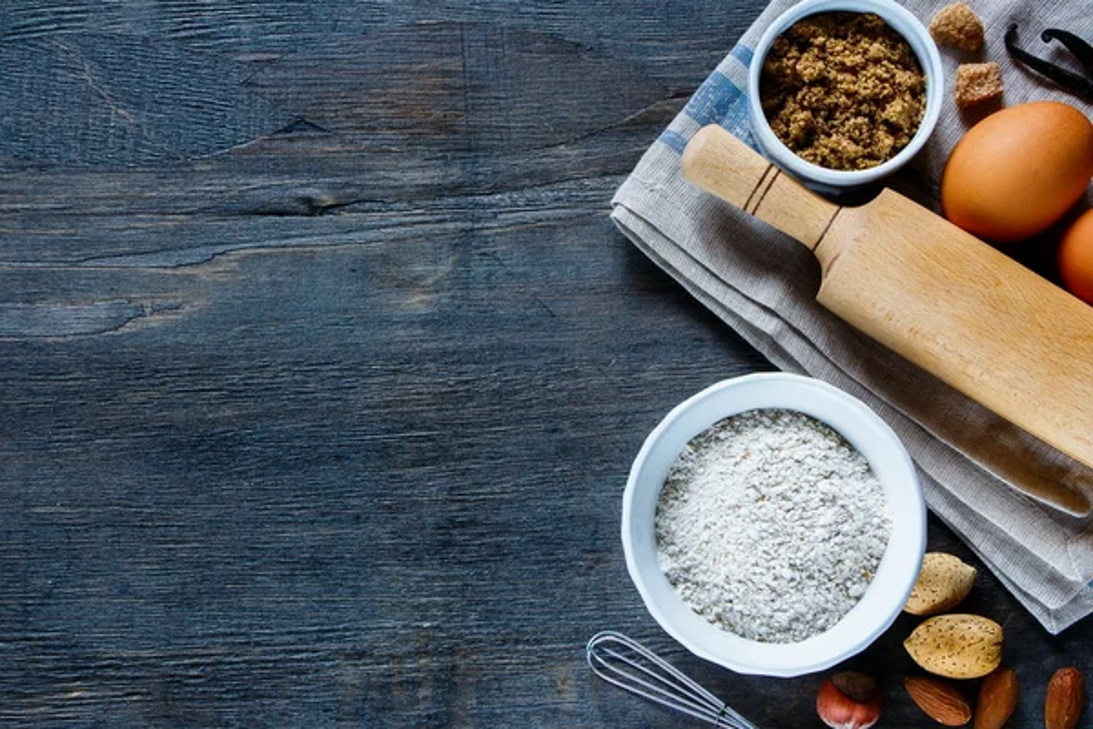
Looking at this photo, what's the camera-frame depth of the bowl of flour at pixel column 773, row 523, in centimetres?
approx. 61.4 centimetres
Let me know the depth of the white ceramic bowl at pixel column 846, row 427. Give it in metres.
approx. 0.621 metres
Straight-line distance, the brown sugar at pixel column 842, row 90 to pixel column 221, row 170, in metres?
approx. 0.244 metres
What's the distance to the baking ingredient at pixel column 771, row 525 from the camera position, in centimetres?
approx. 61.4 centimetres
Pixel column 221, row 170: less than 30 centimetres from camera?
no
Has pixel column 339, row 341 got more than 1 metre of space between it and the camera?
no
